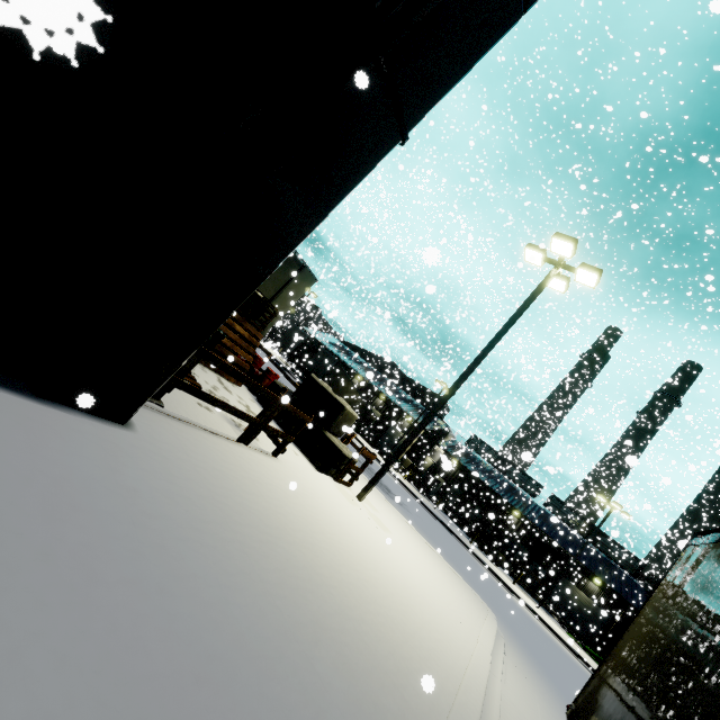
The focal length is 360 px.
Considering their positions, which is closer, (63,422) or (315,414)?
(63,422)

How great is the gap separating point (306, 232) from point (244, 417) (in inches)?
140

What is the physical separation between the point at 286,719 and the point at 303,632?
0.95 m

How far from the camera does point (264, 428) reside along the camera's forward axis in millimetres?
6883

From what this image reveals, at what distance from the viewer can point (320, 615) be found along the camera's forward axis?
12.8 feet

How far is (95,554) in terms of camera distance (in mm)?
2439

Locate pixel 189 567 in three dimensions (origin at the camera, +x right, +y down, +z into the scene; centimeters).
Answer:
(-142, 174, 301)

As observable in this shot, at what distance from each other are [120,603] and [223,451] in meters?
3.51

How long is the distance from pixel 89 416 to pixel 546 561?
160 ft

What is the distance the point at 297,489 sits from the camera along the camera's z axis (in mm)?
6965

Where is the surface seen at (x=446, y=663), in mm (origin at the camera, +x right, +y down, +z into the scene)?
(1299, 4576, 5434)

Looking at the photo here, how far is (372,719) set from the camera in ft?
10.3

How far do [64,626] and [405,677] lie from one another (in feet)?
12.5

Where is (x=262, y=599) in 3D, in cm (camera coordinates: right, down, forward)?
(-91, 224, 338)

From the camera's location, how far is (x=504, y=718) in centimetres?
612

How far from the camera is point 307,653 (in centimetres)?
323

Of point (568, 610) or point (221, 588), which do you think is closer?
point (221, 588)

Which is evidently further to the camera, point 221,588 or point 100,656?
point 221,588

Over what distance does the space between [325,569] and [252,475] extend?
184 cm

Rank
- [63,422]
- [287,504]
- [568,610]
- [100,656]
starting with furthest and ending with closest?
[568,610]
[287,504]
[63,422]
[100,656]

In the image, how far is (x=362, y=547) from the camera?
7.12 m

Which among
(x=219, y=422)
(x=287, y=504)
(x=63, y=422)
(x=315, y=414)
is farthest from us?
(x=315, y=414)

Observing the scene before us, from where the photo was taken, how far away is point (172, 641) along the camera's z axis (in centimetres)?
233
